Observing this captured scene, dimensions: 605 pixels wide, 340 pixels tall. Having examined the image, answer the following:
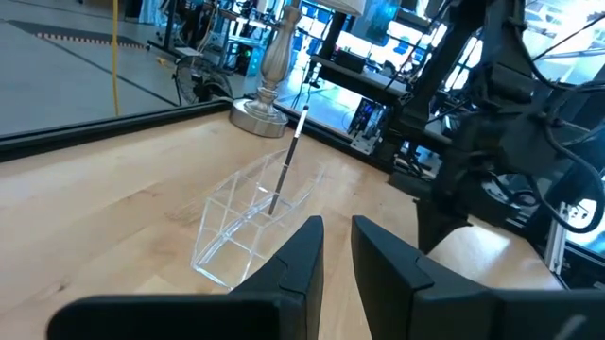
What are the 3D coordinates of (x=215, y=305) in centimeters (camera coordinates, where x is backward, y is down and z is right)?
(-3.5, 1.5, -1.0)

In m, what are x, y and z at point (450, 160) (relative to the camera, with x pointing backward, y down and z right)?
(-0.398, -0.018, 0.190)

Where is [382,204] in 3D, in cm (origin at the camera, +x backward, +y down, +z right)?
(-55.5, 5.6, 14.0)

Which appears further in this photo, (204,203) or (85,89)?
(85,89)

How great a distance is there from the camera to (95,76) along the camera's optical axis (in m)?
2.83

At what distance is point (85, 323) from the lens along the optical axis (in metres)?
0.04

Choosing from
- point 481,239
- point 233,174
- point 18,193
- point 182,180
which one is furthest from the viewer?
point 481,239

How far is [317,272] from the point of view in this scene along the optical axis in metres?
0.07

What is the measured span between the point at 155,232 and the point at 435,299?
307 millimetres

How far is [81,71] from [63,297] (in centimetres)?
338.4

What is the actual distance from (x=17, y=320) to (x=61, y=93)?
279.9cm

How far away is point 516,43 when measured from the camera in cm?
41.0

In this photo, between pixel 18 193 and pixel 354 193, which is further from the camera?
pixel 354 193

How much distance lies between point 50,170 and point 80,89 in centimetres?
275.2

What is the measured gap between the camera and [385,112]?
70.8cm

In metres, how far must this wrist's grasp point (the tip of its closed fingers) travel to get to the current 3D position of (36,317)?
0.22

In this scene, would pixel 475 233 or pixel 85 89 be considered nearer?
pixel 475 233

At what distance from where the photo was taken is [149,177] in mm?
379

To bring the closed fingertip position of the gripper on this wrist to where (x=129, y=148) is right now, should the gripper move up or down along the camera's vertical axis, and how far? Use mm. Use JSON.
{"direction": "up", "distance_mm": 53}

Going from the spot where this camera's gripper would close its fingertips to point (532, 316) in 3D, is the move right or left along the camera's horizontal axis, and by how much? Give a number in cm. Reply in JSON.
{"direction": "right", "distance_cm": 1.6}

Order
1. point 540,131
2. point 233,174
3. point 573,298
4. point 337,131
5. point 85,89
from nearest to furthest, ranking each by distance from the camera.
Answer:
point 573,298 < point 540,131 < point 233,174 < point 337,131 < point 85,89

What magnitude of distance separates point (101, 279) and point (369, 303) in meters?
0.24

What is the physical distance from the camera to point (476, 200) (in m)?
0.37

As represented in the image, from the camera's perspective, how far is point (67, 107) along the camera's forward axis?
2175 mm

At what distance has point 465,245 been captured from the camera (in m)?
0.53

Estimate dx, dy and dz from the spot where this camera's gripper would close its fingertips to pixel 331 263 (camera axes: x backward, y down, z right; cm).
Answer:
(-24.9, 8.5, 2.1)

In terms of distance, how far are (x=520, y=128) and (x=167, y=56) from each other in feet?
15.18
